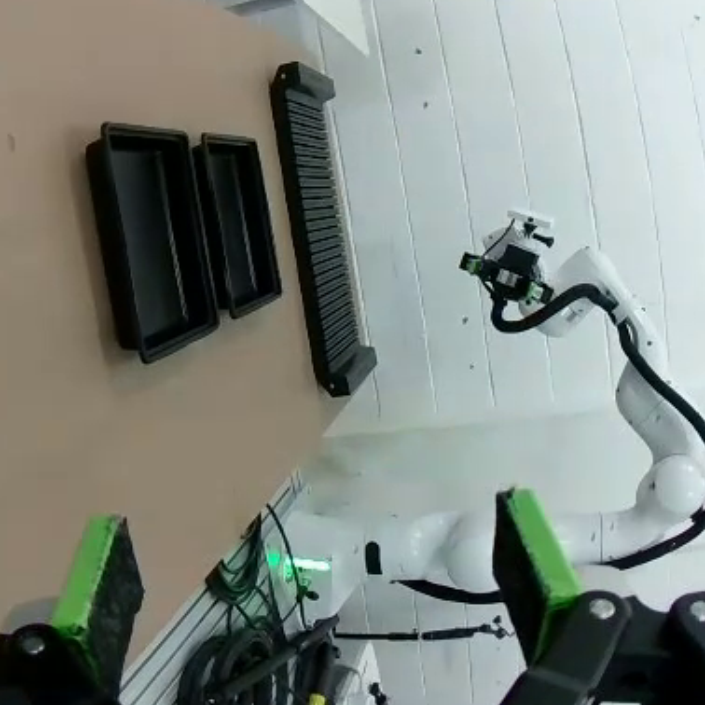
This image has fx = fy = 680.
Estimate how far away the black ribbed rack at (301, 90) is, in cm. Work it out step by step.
True size ≈ 47.6 cm
Edges: (297, 62), (349, 393)
Apparent size = √((349 - 297)² + (393 - 62)²) = 335 px
Distance from the camera = focal length × true size / apparent size = 680 × 47.6 / 335 = 96.6 cm
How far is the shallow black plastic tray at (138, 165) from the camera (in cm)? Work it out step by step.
True size ≈ 19.3 cm
Edges: (133, 126), (171, 353)
Apparent size = √((171 - 133)² + (353 - 126)²) = 230 px
Distance from the camera = focal length × true size / apparent size = 680 × 19.3 / 230 = 57.1 cm
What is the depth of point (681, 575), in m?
2.018
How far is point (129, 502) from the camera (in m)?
0.507
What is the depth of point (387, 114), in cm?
207.6
